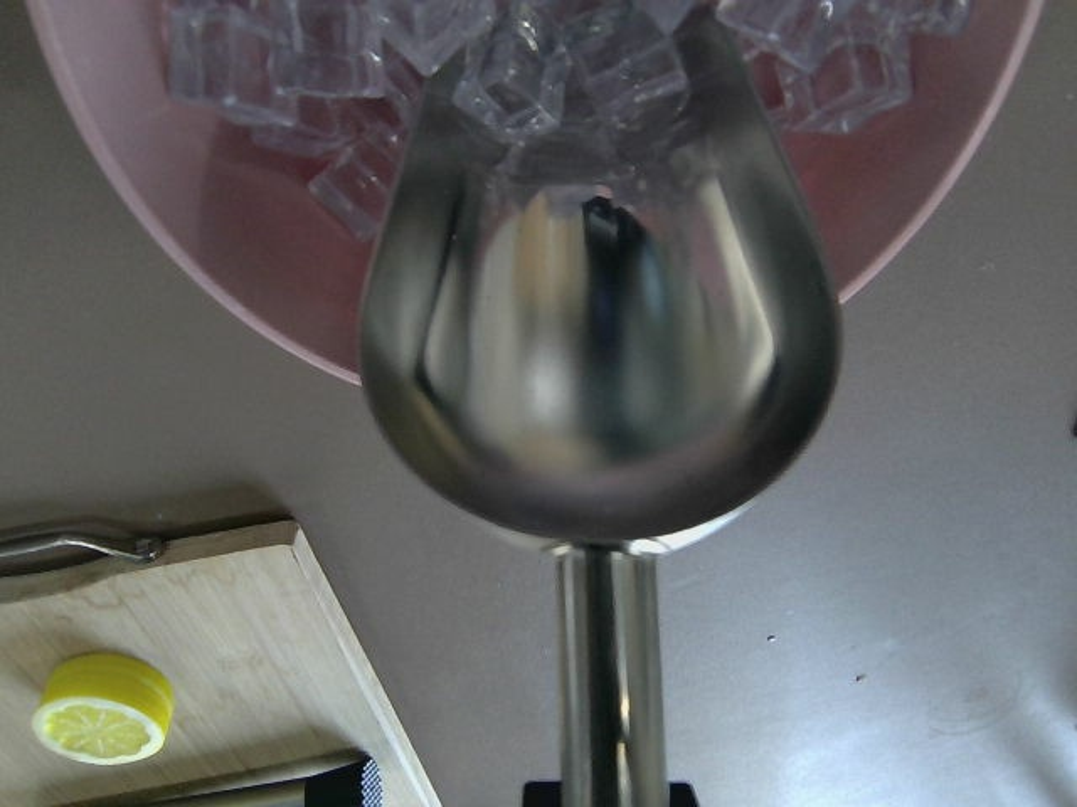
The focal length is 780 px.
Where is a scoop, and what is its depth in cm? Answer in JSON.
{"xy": [596, 365], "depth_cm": 14.4}
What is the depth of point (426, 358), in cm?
15.1
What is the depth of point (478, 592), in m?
0.394
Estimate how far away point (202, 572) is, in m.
0.345
